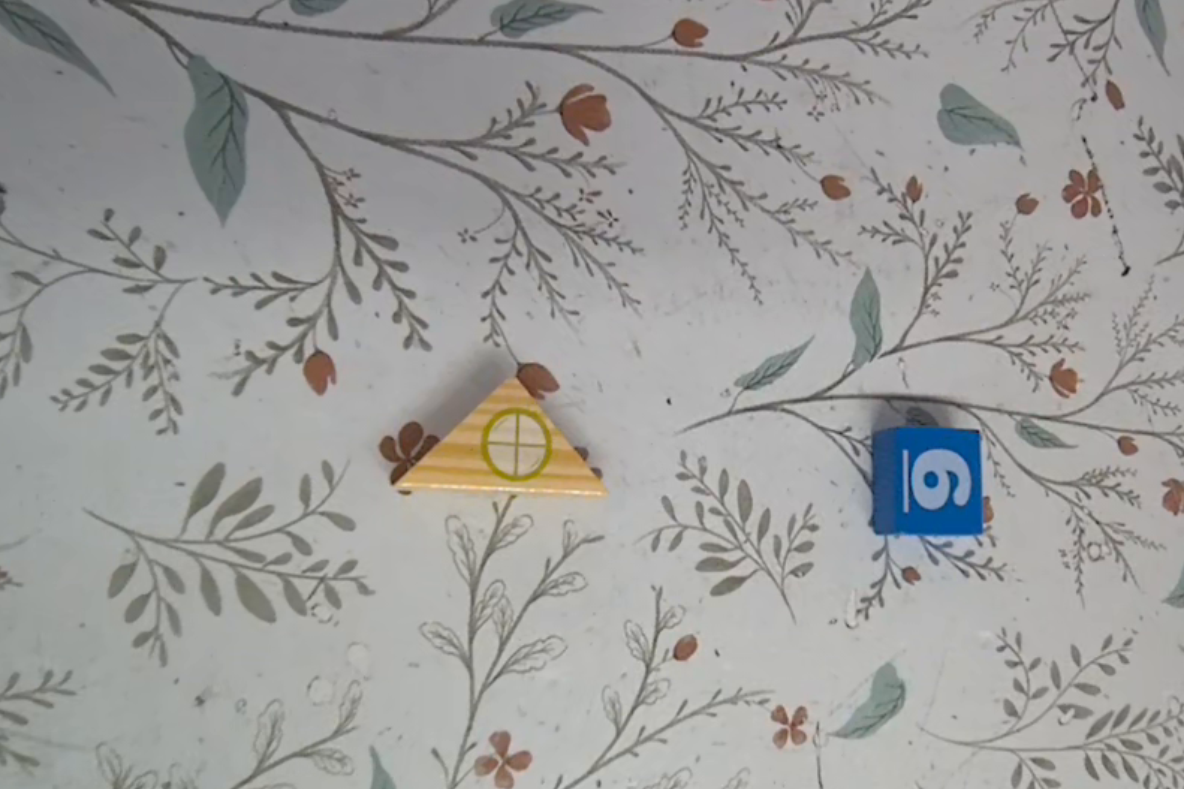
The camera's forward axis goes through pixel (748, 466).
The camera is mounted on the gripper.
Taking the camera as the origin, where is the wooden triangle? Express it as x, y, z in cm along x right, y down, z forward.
(-4.3, -0.3, 26.4)
